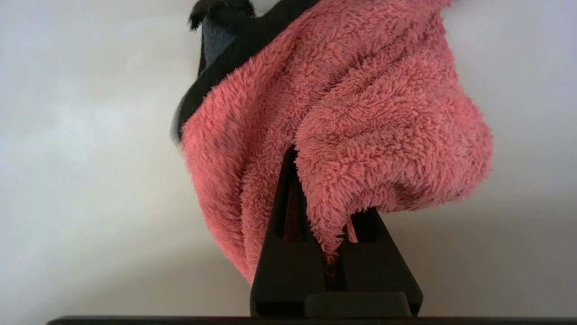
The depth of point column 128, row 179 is 19.1 cm.
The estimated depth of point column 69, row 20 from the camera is 17.6 cm.
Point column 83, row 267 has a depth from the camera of 19.6 cm.
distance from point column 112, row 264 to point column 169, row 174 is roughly 7.4 cm
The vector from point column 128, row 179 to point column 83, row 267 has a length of 6.9 cm.
